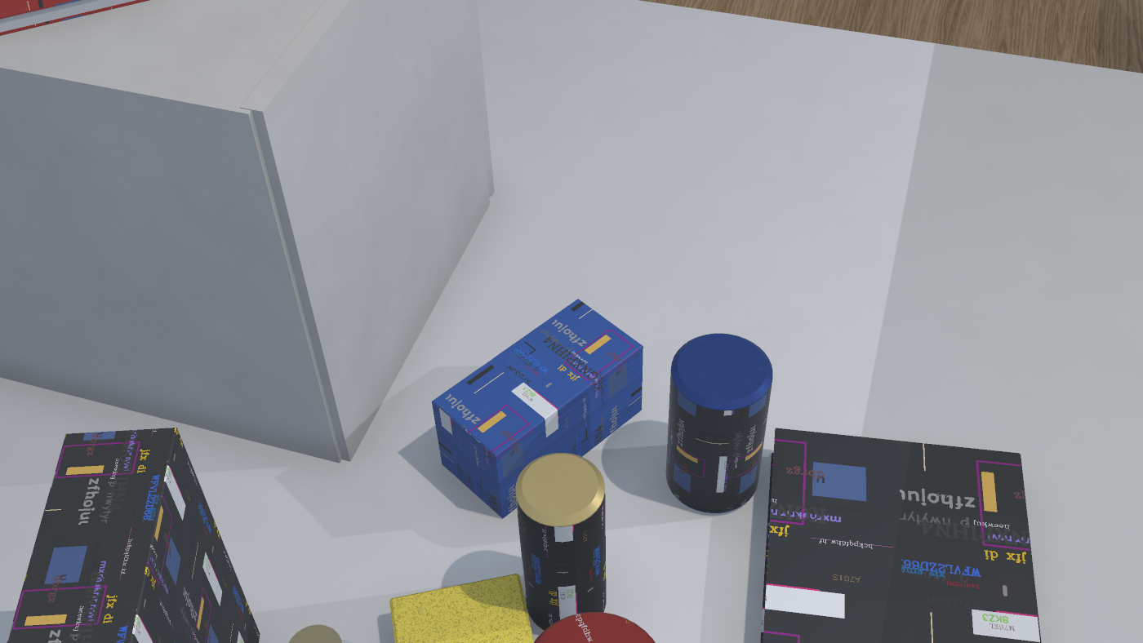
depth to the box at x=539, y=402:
87 cm
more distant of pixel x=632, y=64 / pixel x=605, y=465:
pixel x=632, y=64
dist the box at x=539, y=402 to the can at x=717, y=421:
13 cm
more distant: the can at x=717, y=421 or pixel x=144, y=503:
the can at x=717, y=421
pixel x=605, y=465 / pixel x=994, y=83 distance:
59 cm
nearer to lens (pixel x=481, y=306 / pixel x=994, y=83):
pixel x=481, y=306
